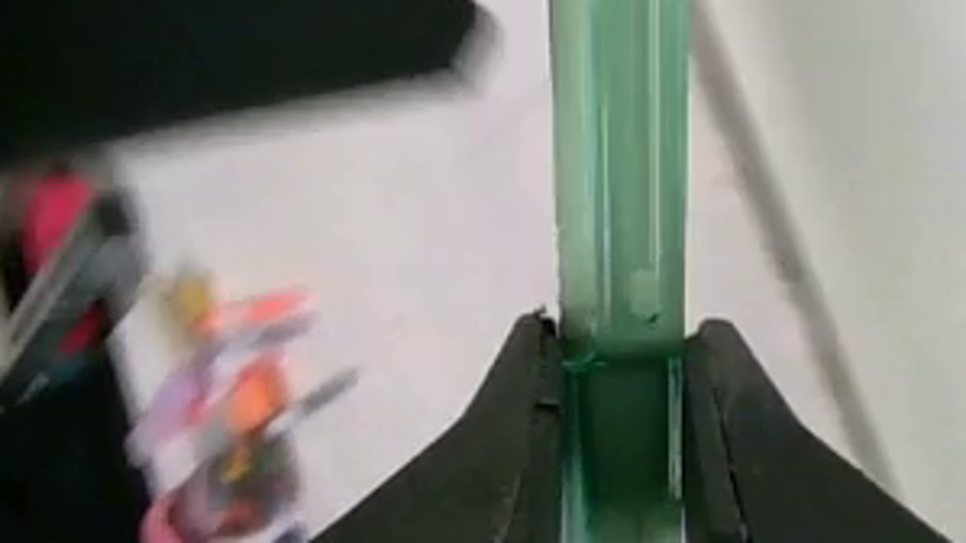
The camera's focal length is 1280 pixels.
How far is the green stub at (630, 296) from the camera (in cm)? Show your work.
Real span ≈ 1.3 cm
Opposite edges: (559, 298), (682, 295)
Span in pixels = √((682 - 559)² + (298 - 295)²) = 123 px
Distance = focal length × real span / span in pixels = 1280 × 1.3 / 123 = 13.5 cm
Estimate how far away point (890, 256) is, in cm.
35.9
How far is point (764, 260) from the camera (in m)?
0.393
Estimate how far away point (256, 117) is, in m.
0.177
